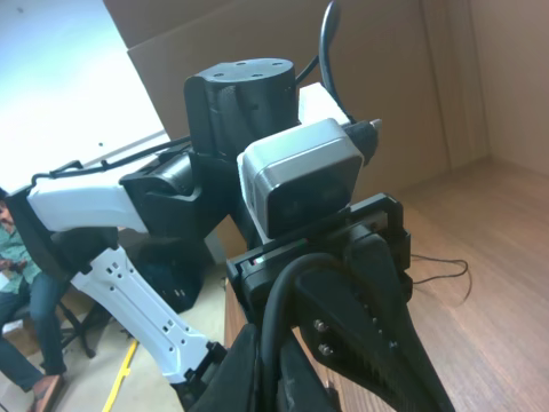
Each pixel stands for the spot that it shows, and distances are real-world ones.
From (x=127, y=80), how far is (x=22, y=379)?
6.098 ft

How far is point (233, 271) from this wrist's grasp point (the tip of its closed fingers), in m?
0.09

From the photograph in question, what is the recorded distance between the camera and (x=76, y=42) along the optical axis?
2.18 m

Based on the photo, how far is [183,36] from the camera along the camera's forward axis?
864mm

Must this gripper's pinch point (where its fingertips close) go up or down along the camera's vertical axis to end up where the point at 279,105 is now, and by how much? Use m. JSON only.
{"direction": "up", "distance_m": 0.095}

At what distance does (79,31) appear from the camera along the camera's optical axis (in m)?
2.16

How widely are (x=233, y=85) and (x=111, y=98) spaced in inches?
94.17

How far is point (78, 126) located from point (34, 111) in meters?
0.27

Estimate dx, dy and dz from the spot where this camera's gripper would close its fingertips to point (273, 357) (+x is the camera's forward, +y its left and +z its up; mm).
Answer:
(-20, -2, 4)

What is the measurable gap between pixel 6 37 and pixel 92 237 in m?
2.40

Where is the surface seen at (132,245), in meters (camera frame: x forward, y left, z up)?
(2.381, 0.921, -0.256)

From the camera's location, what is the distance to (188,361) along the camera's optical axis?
488 millimetres

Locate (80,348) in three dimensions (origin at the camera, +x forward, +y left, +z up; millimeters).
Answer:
(2438, 1294, -951)

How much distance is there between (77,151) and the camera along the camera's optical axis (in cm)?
240.8

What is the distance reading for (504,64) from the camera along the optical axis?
0.83m

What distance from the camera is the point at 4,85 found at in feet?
7.30

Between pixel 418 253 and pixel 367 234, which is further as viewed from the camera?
pixel 418 253

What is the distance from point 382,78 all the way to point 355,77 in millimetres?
71

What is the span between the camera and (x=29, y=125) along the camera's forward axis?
91.26 inches

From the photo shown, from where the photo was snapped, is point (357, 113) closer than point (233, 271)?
No

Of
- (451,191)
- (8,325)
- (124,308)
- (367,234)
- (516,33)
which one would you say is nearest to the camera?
(367,234)

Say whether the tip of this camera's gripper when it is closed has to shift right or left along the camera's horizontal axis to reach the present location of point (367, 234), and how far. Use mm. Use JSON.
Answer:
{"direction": "right", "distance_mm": 47}

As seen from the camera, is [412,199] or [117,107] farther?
[117,107]

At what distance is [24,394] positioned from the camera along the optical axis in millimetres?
2116

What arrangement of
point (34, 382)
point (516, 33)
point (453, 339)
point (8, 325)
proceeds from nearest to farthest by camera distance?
point (453, 339) → point (516, 33) → point (34, 382) → point (8, 325)

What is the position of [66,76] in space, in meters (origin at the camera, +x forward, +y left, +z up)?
(2.237, 1.274, 0.797)

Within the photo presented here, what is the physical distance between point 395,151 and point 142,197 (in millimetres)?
851
